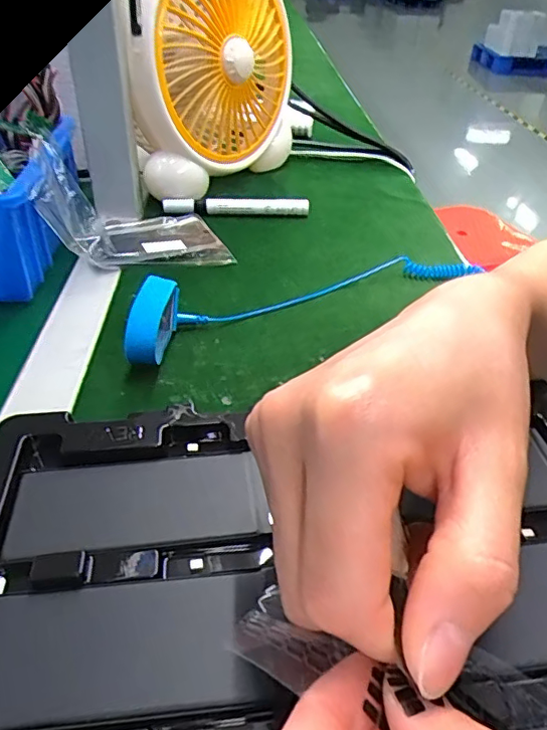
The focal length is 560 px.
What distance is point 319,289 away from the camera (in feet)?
1.450

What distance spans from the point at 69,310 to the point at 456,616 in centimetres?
35.4

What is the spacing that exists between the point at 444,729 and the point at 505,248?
1.238 metres

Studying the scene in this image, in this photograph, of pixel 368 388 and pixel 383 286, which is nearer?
pixel 368 388

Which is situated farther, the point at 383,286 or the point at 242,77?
the point at 242,77

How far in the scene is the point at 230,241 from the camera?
51.0cm

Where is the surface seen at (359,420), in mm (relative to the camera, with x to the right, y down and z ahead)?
(20, 13, 130)

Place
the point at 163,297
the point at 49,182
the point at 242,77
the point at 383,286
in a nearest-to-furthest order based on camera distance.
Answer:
the point at 163,297 < the point at 49,182 < the point at 383,286 < the point at 242,77

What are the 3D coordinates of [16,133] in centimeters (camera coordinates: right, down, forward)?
(-20.1, -18.1, 43.7)

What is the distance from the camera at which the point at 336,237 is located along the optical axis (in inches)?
20.69

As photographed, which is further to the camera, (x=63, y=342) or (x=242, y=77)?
(x=242, y=77)

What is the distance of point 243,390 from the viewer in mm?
347

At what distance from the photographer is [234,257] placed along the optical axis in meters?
0.474

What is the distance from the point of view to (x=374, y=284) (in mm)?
458

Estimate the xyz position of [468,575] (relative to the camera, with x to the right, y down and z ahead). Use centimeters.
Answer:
(4.3, 4.7, 12.5)

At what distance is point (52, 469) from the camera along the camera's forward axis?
238 millimetres

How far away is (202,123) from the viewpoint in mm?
578

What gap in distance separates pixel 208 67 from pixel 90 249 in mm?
226

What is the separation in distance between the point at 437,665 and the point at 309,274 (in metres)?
0.377

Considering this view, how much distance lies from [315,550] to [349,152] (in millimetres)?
656

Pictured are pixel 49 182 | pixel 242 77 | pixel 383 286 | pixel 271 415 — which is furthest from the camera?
pixel 242 77

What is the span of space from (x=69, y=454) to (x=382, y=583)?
159mm

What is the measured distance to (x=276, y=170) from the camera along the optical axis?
66.2 cm
